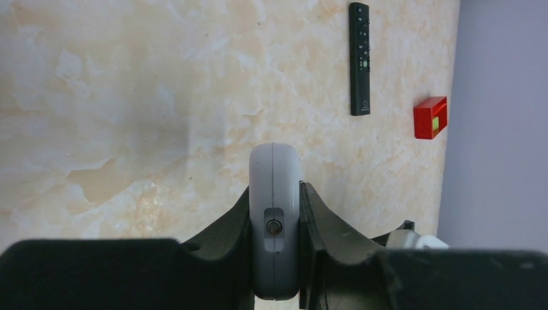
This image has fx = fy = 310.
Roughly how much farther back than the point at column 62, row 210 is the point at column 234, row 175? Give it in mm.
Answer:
96 millimetres
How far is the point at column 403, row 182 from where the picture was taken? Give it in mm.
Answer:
587 millimetres
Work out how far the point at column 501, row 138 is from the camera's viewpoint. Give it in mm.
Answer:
726 millimetres
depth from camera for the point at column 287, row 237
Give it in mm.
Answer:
103 millimetres
